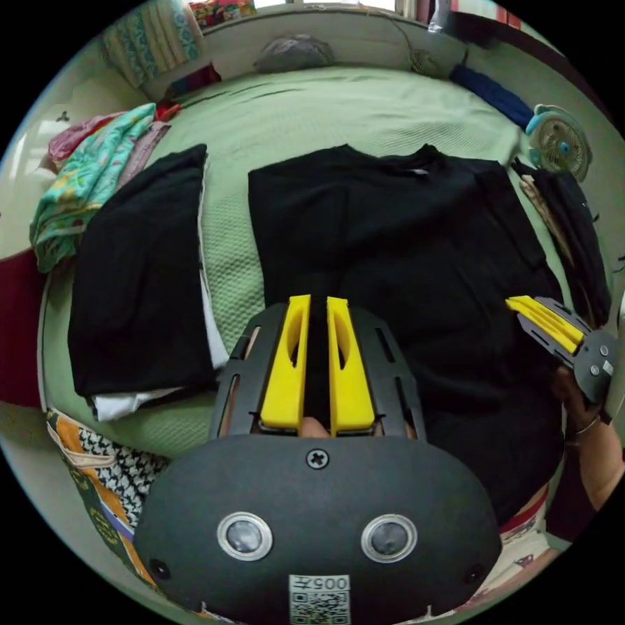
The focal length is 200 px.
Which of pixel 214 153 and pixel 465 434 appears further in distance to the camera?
pixel 214 153

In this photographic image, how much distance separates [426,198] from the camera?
236 millimetres

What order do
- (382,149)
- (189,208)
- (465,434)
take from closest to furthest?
(465,434) < (189,208) < (382,149)

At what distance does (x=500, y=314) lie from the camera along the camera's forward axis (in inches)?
7.71

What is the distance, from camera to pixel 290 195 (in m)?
0.247

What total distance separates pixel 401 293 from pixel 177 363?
280 millimetres

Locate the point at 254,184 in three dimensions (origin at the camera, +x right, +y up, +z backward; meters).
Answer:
(-0.090, 0.191, -0.253)

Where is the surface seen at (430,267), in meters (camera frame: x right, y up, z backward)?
(0.152, 0.058, -0.221)

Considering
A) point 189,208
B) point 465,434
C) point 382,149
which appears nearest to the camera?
point 465,434

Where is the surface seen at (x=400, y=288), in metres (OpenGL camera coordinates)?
(0.106, 0.029, -0.221)

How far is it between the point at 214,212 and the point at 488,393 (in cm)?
47.3

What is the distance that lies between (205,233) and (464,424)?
0.450 meters

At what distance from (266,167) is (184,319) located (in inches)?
10.05

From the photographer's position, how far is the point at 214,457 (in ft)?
0.151

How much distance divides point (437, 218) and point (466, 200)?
88mm

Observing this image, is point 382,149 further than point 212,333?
Yes

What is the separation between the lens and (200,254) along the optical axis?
0.242 meters

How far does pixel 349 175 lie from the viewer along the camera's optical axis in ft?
0.844

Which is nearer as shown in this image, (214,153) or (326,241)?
(326,241)

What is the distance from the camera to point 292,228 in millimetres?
237

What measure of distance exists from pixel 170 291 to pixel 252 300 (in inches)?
4.20

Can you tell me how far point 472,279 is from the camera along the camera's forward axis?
21.2 cm

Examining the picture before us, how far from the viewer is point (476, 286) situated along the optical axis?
0.209 m
